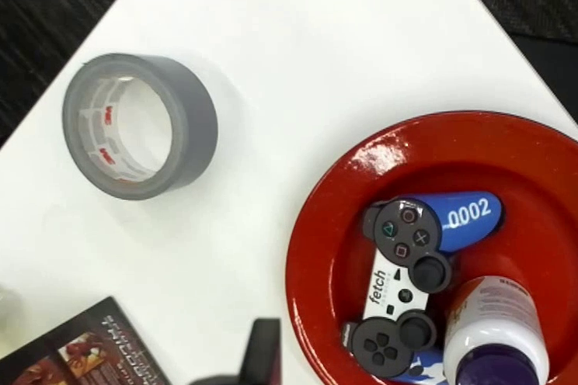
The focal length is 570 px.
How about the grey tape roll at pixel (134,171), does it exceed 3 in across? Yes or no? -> Yes
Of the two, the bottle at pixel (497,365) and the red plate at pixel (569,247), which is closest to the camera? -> The nearer one is the bottle.
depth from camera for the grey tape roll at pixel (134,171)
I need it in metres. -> Close to 0.453 m.
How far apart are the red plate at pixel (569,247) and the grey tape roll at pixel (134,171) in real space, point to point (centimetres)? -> 33.7 cm
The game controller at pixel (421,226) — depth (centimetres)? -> 38.6 cm, roughly.
